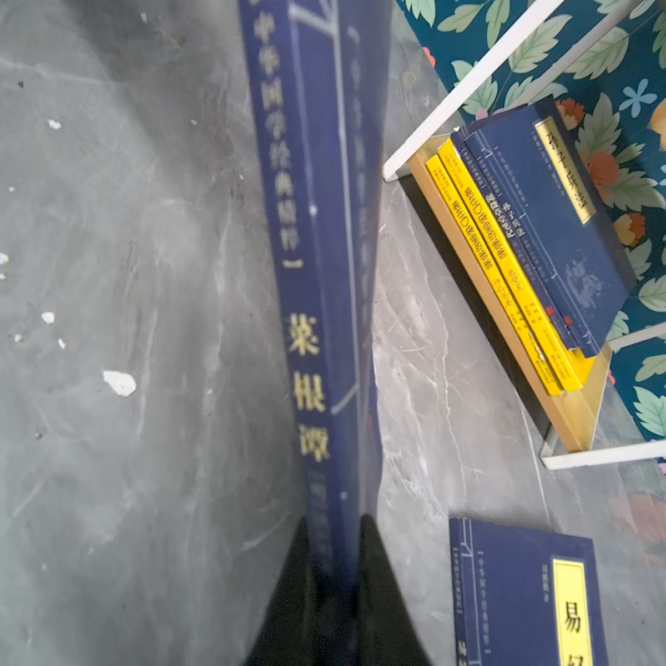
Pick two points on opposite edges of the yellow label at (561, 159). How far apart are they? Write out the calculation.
Real size ≈ 9.1 cm
Edges: (542, 120), (590, 218)
Size in pixels = √((590 - 542)² + (218 - 120)²) = 109 px
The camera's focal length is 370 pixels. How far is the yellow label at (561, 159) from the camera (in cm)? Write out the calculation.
Depth = focal length · real size / size in pixels = 370 · 9.1 / 109 = 30.9 cm
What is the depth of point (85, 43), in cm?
20.1
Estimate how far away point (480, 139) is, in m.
0.276
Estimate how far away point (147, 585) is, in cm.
14.1
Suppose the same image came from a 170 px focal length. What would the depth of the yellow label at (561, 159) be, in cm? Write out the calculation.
Depth = focal length · real size / size in pixels = 170 · 9.1 / 109 = 14.2 cm
